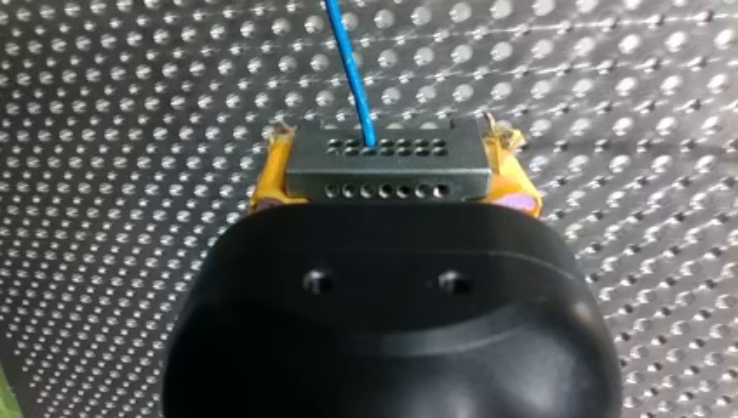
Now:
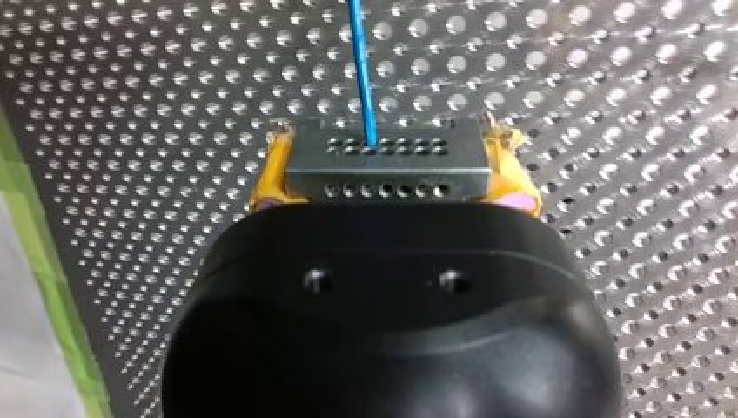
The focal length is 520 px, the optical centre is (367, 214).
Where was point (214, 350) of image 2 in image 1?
on the gripper
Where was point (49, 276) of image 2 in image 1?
out of view
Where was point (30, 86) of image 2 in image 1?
out of view
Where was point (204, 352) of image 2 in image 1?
on the gripper
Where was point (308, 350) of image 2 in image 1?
on the gripper
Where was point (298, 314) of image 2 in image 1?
on the gripper
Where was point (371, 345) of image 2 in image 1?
on the gripper
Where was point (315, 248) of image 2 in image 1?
on the gripper
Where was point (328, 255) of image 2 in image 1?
on the gripper
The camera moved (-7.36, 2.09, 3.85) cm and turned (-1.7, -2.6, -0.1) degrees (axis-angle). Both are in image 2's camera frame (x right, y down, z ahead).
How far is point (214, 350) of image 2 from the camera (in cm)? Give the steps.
In image 1: it moves with the camera, so can't triangulate
Depth by eye: about 7.5 cm
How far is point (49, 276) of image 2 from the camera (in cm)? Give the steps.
In image 1: out of view, so can't triangulate
Depth by eye: about 48.1 cm
